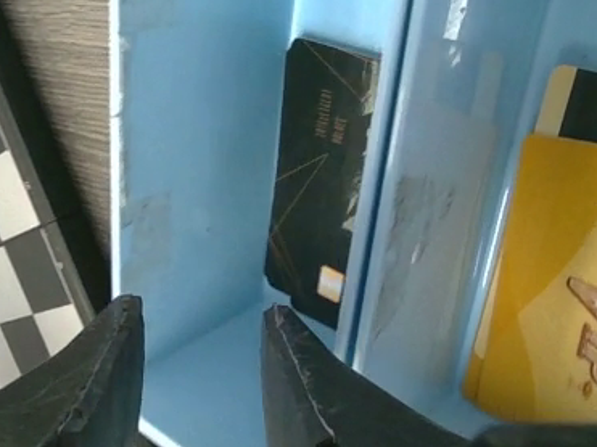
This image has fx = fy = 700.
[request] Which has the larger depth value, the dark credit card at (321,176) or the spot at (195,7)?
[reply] dark credit card at (321,176)
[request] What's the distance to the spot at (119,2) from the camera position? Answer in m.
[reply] 0.158
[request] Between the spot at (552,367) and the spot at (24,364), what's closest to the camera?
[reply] spot at (552,367)
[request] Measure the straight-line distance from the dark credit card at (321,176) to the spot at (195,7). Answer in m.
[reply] 0.069
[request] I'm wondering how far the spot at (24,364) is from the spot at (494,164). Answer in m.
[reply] 0.257
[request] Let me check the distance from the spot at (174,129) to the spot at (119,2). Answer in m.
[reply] 0.039
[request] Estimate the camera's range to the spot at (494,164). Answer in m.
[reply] 0.181
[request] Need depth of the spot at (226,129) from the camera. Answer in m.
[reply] 0.204
